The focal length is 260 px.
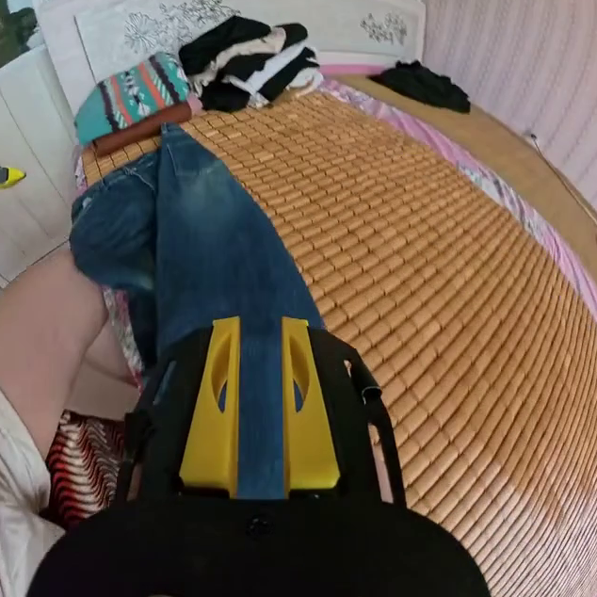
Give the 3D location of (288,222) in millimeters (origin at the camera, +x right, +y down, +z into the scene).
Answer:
(-15, -128, 440)

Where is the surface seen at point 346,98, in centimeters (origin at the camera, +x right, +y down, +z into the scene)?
(20.4, -75.0, 84.5)

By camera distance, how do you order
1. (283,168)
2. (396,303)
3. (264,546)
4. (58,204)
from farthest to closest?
(58,204) > (283,168) > (396,303) > (264,546)

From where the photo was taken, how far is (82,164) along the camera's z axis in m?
0.542

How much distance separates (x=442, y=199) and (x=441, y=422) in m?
0.456

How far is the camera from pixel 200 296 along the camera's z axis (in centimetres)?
31.0

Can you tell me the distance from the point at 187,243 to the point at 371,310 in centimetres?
27.5

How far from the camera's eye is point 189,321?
0.291 m

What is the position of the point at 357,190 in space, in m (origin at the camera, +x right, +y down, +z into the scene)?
(0.121, -0.214, 0.507)

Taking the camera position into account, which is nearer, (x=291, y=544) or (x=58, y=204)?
(x=291, y=544)

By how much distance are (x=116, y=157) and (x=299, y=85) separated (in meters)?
0.660

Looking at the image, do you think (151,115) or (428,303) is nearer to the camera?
(428,303)

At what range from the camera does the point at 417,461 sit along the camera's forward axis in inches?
10.89

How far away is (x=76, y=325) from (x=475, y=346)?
0.632 metres

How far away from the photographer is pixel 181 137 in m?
0.510

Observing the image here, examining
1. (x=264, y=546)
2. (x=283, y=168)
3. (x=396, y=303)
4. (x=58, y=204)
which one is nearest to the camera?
(x=264, y=546)

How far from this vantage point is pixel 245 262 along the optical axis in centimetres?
34.4

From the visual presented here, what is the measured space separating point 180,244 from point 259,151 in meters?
0.352

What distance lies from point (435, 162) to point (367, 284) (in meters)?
0.502

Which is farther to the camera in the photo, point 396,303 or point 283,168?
point 283,168

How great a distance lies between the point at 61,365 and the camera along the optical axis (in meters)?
0.284

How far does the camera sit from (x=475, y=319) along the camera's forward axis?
38.3 centimetres

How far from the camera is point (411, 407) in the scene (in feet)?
1.011
